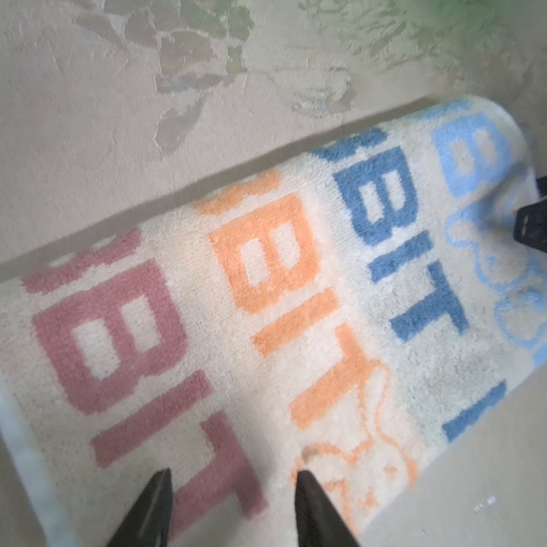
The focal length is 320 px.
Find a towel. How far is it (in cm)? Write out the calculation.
Location: (313, 320)
Edges: (220, 190), (365, 527)
Size in the image = √((365 − 220)² + (527 − 190)²) = 367 px
Actual size ≈ 13.7 cm
Depth = focal length × actual size / size in the image = 320 × 13.7 / 367 = 11.9 cm
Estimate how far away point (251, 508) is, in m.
0.112
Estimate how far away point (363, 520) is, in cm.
12.6
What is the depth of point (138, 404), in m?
0.106
